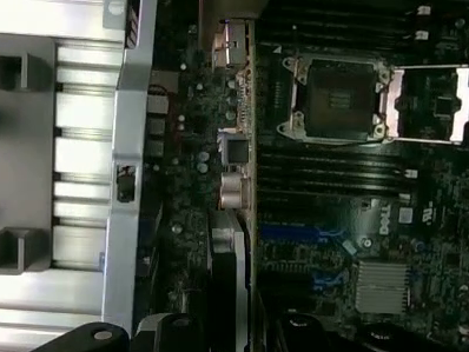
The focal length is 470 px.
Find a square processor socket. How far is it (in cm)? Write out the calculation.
Pixel: (338, 103)
Edge pixels: (292, 97), (383, 104)
Size in the image = sqrt((383 - 292)**2 + (104 - 97)**2) = 91 px
Real size ~ 7.7 cm
Depth = focal length * real size / size in the image = 470 * 7.7 / 91 = 39.8 cm
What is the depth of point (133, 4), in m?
0.258
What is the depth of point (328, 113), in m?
0.395
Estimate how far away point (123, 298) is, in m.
0.247
